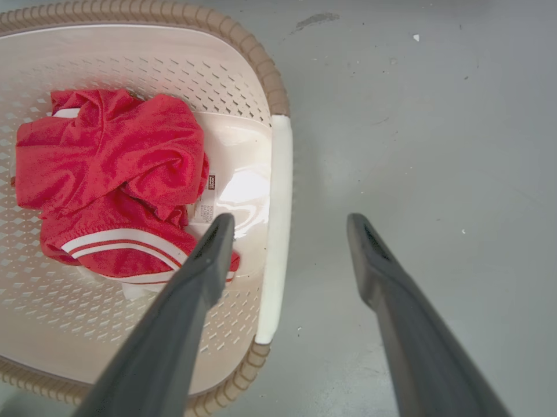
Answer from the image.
Query: Find the depth of the point at column 443, row 51.
Result: 10.6 inches
Query: Can you tell how far the point at column 492, row 39 is from the camera?
Result: 10.3 inches
Query: How far does the point at column 268, row 19 lie from the point of view of this shot?
Result: 11.8 inches
